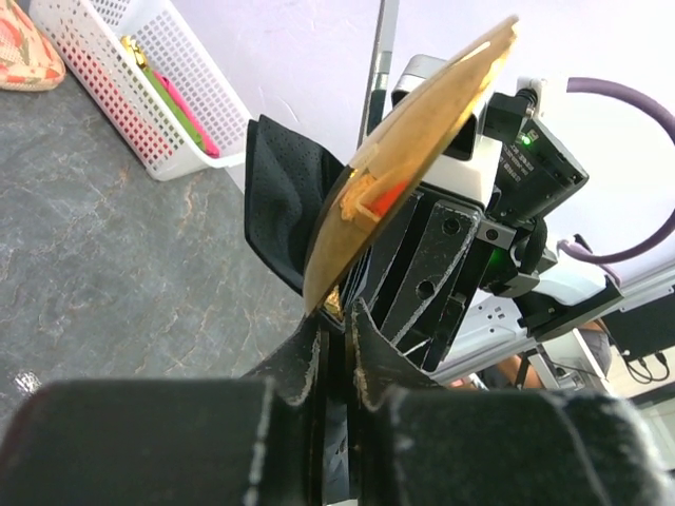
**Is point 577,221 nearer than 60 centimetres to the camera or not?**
no

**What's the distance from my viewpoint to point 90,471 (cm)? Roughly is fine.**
3 centimetres

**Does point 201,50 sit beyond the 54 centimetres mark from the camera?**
yes

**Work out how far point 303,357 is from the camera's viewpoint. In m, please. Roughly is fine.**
0.09 metres

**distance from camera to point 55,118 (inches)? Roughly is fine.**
20 inches

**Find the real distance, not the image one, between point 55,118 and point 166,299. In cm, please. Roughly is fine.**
26 centimetres

